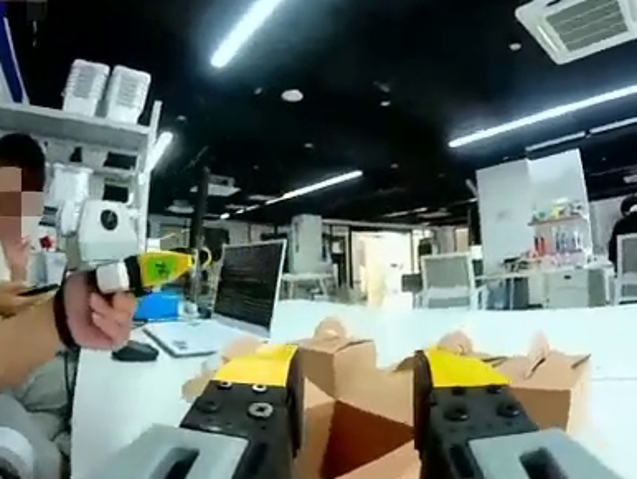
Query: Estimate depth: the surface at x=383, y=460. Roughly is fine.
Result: 17cm
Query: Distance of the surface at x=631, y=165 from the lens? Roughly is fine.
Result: 397cm
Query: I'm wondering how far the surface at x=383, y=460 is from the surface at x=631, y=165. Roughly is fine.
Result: 650cm
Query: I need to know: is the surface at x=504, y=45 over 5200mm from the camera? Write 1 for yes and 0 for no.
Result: 0
